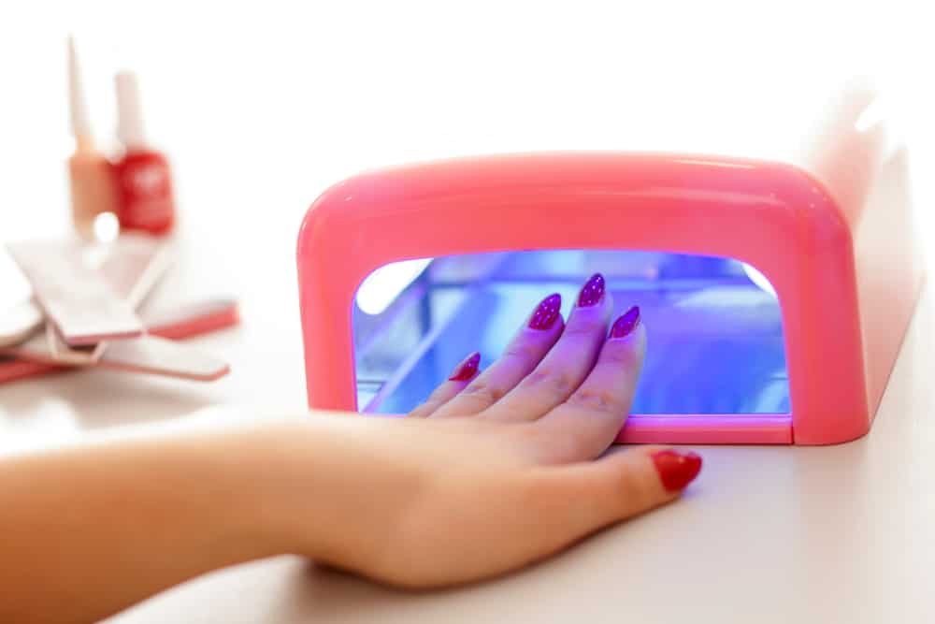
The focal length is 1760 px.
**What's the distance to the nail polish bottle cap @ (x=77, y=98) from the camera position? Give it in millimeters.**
approx. 865 millimeters

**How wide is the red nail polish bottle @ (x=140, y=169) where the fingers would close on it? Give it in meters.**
approx. 0.027 meters

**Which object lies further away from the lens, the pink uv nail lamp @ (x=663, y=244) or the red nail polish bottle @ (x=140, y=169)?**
the red nail polish bottle

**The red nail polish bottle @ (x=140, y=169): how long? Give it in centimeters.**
approx. 8.2 centimeters

